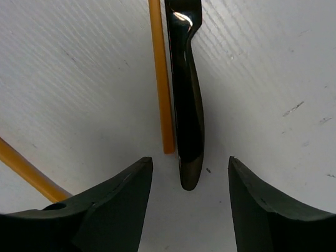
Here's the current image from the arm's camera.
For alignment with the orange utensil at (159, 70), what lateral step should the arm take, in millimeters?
I'd say 17 mm to the left.

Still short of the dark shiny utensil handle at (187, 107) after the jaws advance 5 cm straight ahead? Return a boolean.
False

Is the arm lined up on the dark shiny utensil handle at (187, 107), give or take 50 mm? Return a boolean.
True

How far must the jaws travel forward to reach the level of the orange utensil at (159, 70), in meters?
Approximately 0.034 m.

